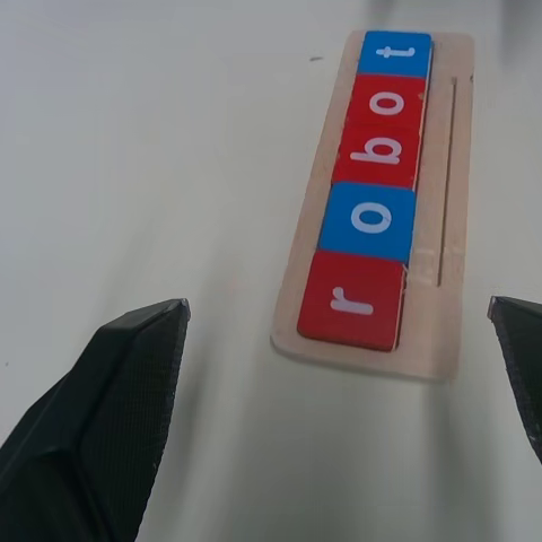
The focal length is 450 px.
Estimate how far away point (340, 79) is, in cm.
18.6
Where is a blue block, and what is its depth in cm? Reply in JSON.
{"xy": [368, 220], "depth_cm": 14.1}
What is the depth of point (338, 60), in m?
0.20
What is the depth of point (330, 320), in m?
0.13
